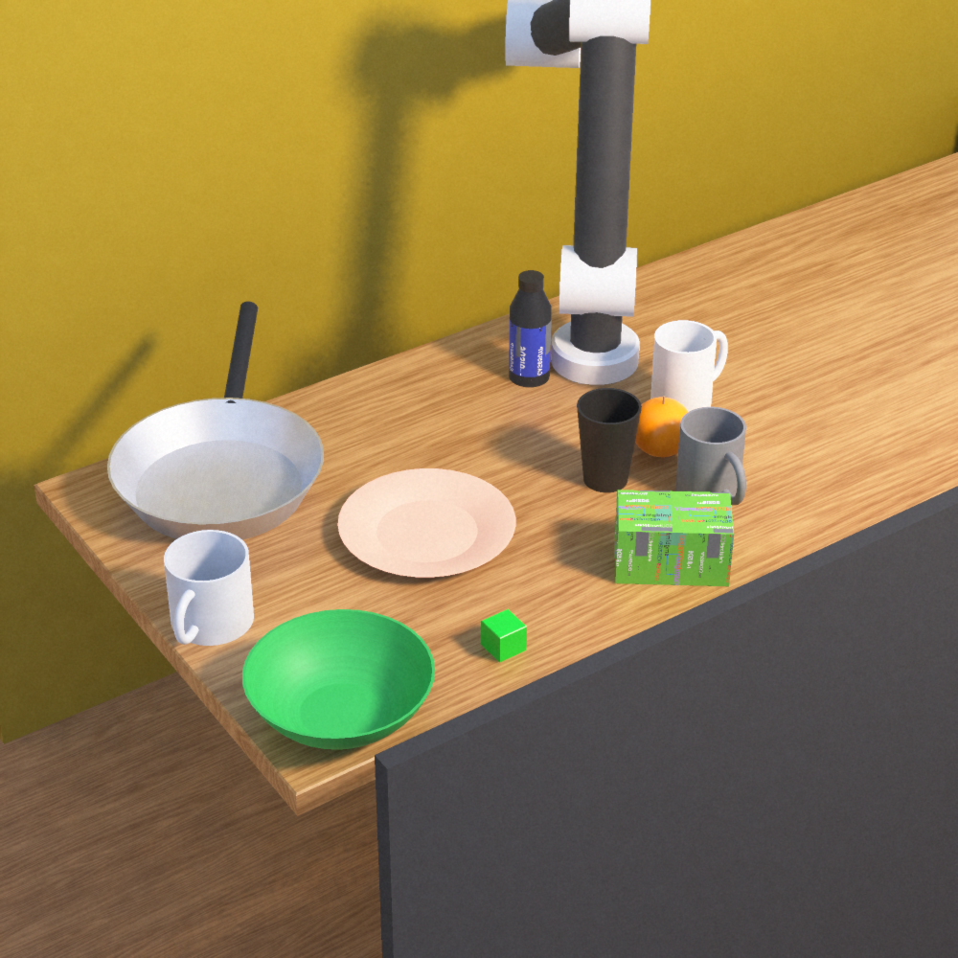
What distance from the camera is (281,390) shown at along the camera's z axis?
281.3 centimetres

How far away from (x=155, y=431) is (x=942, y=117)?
1586 millimetres

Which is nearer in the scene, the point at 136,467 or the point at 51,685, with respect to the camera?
the point at 136,467

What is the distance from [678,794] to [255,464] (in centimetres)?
67.1

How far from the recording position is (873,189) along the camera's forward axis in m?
2.88

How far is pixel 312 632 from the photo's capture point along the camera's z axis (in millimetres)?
2049

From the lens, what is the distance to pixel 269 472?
2326 millimetres

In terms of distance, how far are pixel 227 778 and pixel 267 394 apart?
52.7 centimetres

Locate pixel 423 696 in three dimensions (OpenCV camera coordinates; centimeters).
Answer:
(-5.2, 20.7, 195.0)

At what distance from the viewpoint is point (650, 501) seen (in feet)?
7.13

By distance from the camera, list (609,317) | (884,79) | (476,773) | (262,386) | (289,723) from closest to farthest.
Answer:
(476,773)
(289,723)
(609,317)
(262,386)
(884,79)

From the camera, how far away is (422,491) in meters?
2.29

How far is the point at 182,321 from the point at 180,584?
683mm

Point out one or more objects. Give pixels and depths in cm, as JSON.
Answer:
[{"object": "pan", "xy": [217, 458], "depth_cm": 234.8}, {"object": "cup", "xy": [607, 437], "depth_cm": 224.8}]

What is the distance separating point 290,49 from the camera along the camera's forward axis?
2540 millimetres

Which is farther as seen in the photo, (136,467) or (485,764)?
(136,467)

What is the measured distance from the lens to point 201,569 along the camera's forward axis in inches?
84.13

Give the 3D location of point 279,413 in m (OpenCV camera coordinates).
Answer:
(-0.230, -0.076, 2.358)
